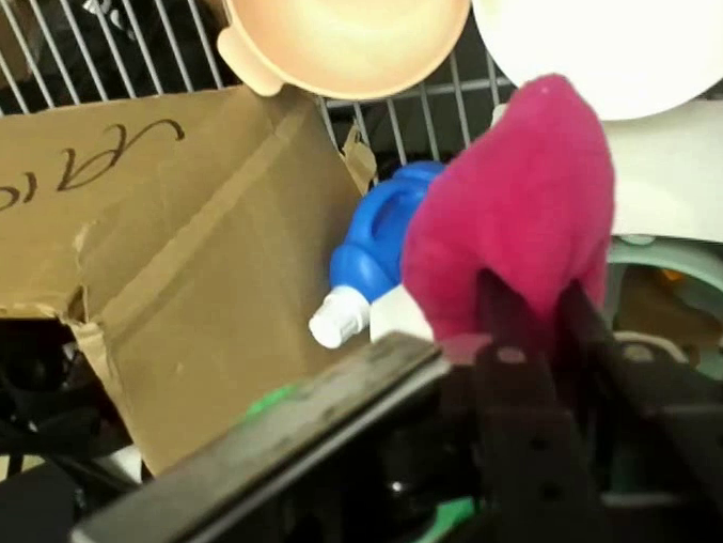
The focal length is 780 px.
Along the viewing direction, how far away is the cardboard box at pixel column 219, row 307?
~34.7 cm

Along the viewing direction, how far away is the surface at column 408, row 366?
~12.4 cm

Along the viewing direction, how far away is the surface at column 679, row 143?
~35.9 cm

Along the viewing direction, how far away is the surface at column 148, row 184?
~32.6 cm

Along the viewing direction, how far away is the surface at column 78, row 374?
~31.5 cm

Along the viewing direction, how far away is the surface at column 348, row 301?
~38.8 cm

